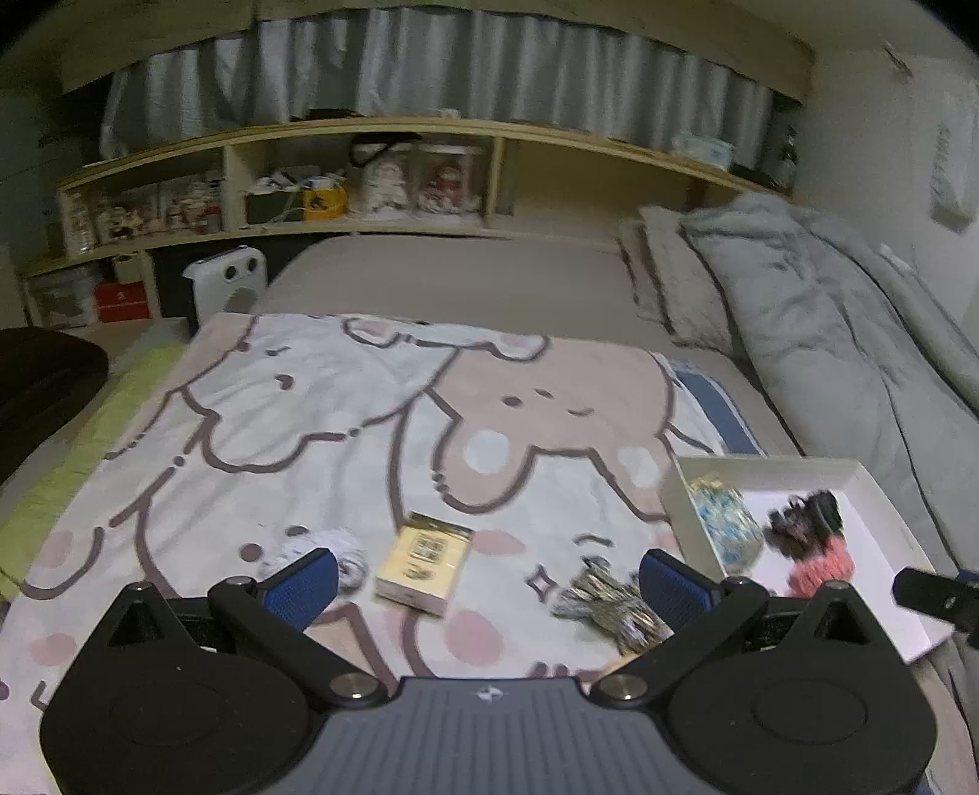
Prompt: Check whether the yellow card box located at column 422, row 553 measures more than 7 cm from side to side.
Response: No

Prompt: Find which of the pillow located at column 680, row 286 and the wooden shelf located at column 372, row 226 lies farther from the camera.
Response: The wooden shelf

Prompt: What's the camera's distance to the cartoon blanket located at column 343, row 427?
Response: 46.5 cm

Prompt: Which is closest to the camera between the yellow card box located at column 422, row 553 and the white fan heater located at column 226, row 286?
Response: The yellow card box

